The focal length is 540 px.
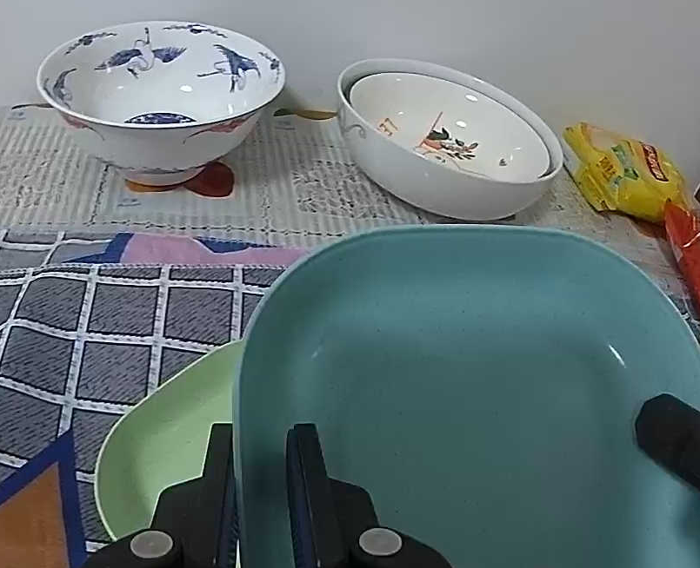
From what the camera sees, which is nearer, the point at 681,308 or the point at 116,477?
the point at 116,477

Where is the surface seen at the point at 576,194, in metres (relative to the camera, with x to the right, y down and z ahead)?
(0.241, -0.094, 0.522)

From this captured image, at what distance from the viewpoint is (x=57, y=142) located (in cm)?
38.7

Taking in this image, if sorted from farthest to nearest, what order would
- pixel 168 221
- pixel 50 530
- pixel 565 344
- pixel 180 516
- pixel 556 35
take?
pixel 556 35 → pixel 168 221 → pixel 50 530 → pixel 565 344 → pixel 180 516

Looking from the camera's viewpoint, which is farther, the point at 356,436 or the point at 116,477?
the point at 116,477

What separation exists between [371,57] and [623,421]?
423mm

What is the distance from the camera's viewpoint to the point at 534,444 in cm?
14.9

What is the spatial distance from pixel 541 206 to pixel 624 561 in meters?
0.397

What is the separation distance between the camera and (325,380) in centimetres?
14.4

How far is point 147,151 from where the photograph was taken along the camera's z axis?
1.027ft

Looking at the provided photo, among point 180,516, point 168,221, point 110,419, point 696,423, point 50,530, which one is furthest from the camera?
point 168,221

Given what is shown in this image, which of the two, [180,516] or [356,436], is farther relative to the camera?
[356,436]

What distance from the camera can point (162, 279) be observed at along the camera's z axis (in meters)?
0.295

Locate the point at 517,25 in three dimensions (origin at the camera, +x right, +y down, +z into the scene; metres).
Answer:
(0.179, -0.260, 0.482)

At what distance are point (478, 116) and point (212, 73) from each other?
0.249 meters

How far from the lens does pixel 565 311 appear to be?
0.166 meters

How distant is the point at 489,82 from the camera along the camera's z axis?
20.59 inches

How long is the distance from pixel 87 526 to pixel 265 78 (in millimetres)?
327

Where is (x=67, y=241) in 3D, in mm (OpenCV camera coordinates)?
(-178, -29, 306)

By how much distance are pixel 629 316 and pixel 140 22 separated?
0.435 m

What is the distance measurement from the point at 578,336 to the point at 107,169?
35.5 cm

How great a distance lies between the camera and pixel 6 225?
311 mm

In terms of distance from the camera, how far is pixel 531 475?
5.69 inches
